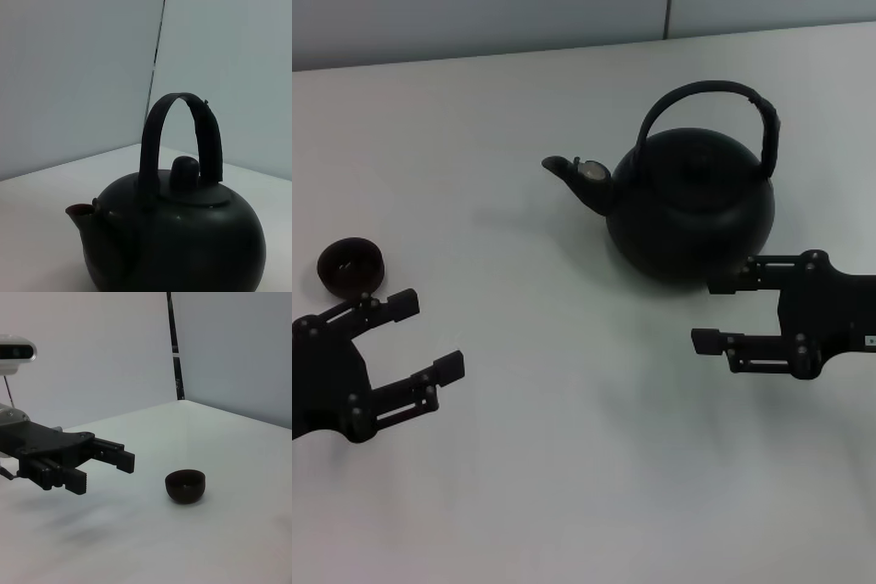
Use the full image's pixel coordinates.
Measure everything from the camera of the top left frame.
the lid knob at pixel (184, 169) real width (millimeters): 21
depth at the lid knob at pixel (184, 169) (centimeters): 40.6
